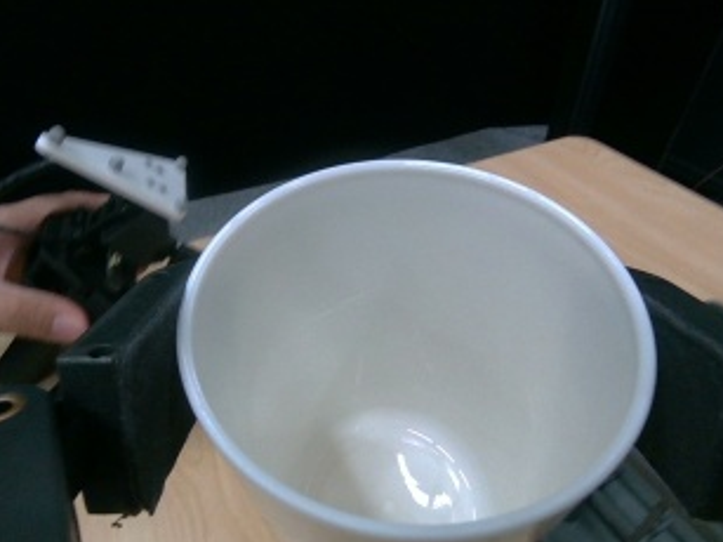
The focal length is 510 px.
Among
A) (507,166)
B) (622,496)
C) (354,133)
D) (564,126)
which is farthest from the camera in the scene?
(564,126)

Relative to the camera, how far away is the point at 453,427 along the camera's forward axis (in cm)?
13.3

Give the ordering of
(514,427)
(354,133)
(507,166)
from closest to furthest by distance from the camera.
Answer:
(514,427)
(507,166)
(354,133)

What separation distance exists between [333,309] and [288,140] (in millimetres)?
1171

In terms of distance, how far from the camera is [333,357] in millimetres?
126

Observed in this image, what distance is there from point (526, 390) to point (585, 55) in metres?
1.421

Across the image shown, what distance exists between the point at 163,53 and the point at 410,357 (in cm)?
105.7

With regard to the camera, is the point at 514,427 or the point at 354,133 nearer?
the point at 514,427

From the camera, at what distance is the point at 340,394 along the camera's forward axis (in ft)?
0.439

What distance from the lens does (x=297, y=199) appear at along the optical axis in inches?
3.75

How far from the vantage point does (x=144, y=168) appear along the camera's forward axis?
0.265 m

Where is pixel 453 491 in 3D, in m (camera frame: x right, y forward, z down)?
(0.022, 0.122, 0.052)

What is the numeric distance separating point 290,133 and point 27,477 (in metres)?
1.228

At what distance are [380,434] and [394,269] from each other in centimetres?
5.0

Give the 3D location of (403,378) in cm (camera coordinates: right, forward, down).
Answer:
(1.1, 13.5, 2.8)

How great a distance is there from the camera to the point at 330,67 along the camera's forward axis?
1.159 meters

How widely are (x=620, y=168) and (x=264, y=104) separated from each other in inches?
33.15

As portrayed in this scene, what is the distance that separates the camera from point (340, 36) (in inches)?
44.35

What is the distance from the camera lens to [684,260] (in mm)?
405

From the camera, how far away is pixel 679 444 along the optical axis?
0.246 feet

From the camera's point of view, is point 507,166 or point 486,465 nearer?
point 486,465

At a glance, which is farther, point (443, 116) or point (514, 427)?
point (443, 116)

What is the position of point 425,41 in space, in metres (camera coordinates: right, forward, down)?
(0.150, 1.216, -0.546)
